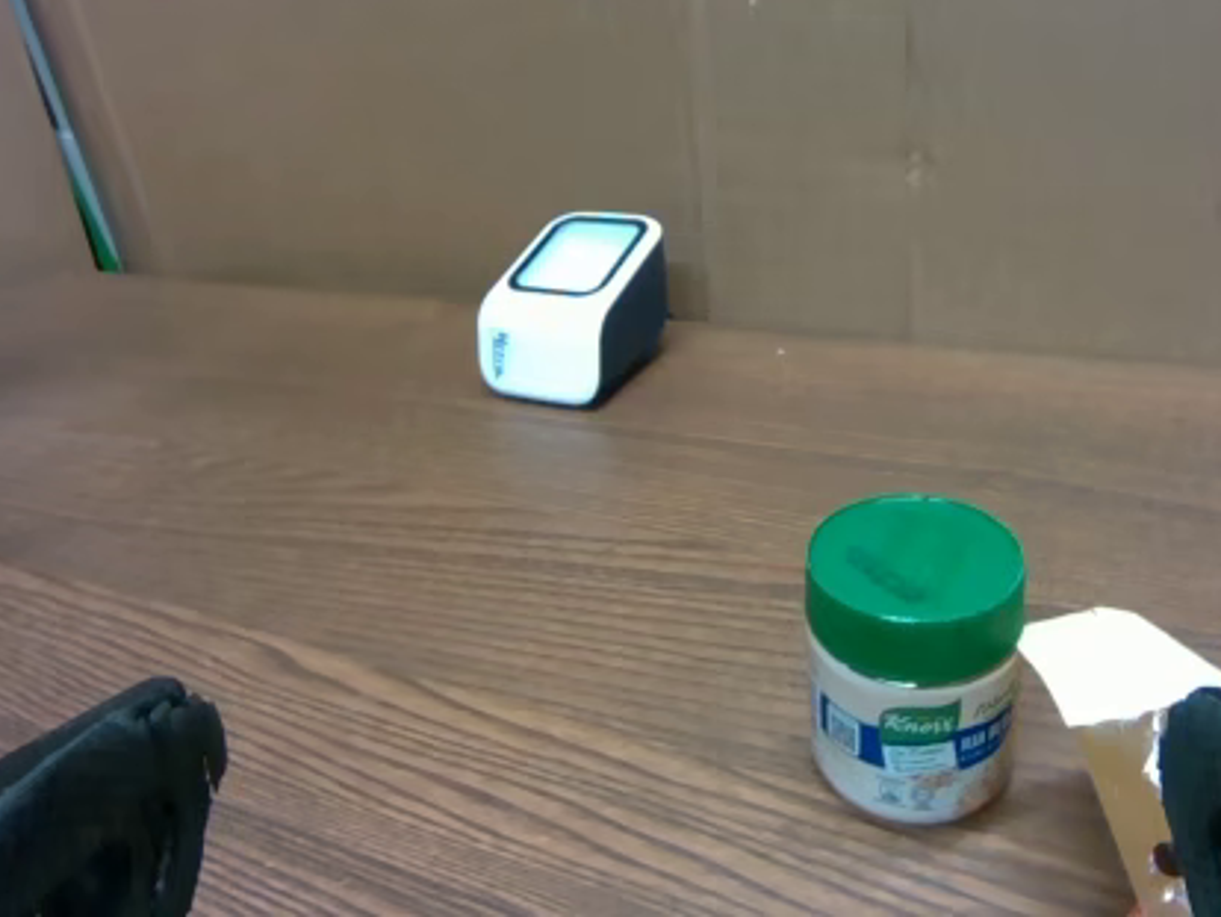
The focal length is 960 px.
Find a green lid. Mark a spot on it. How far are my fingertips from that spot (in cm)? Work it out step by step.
Where the fingertips would meet: at (705, 733), depth ≈ 9.5 cm
Green lid: at (915, 561), depth ≈ 28.6 cm
Ahead = object depth - fingertip depth = 28.6 - 9.5 = 19.1 cm
Right of the fingertips ≈ 6.2 cm
Down from the fingertips ≈ 1.9 cm
Distance = √(ahead² + right² + down²) = √(19.1² + 6.2² + 1.9²) = 20.2 cm
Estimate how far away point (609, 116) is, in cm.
66.8
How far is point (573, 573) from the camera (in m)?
0.433
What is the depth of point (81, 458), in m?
0.577
